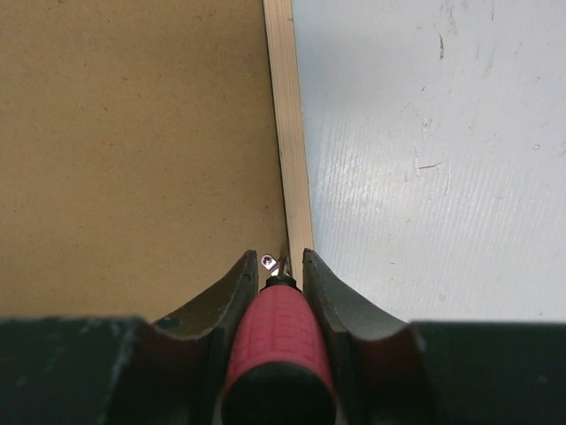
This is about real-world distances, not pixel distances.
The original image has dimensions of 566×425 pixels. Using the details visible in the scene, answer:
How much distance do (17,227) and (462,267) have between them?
0.290 metres

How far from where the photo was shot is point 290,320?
0.296ft

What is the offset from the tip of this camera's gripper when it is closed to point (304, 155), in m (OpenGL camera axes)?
(0.014, 0.054, -0.056)

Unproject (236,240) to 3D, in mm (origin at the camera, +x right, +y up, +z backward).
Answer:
(-30, -15, -221)

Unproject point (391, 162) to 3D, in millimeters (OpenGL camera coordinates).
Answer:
(66, 34, -212)

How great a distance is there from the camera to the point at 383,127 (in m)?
0.207

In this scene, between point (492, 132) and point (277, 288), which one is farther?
point (492, 132)

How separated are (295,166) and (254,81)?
5.4cm

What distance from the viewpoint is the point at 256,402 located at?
71mm

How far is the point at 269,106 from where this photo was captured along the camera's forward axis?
202 mm

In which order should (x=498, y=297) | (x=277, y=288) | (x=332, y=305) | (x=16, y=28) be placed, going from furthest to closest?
(x=498, y=297) > (x=16, y=28) > (x=277, y=288) > (x=332, y=305)

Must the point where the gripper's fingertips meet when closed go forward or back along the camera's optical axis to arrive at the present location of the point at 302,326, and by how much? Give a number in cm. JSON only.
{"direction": "back", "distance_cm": 6.0}

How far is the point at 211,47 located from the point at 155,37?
0.106 ft

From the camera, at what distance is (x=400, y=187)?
21.5cm

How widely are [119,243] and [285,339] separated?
176 mm

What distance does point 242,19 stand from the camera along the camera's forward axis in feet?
0.627

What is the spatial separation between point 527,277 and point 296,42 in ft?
0.695

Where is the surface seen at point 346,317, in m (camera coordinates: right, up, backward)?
(0.014, -0.023, -0.080)

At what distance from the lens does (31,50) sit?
0.195 meters

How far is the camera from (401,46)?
7.73 inches

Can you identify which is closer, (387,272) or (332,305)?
(332,305)

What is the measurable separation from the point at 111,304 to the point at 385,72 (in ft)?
0.748

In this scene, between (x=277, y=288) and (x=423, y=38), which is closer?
(x=277, y=288)

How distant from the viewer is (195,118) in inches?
8.01

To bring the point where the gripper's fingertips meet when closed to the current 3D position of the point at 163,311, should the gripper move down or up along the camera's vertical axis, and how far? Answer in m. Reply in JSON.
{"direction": "down", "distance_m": 0.046}

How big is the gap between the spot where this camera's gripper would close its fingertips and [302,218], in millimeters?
66

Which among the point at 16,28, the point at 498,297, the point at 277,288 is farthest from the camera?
the point at 498,297
